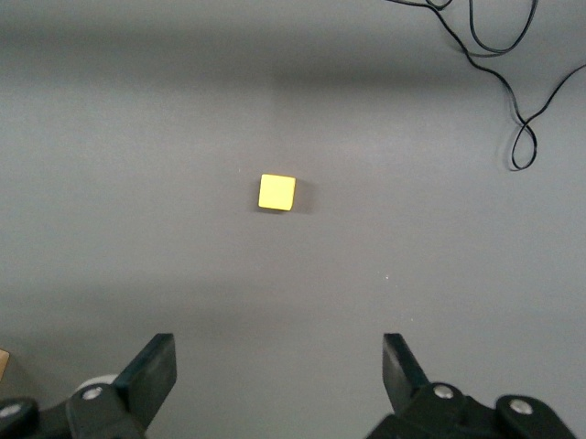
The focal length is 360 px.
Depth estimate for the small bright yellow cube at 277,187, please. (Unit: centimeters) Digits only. 54.5
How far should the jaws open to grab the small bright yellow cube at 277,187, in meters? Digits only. 0.051
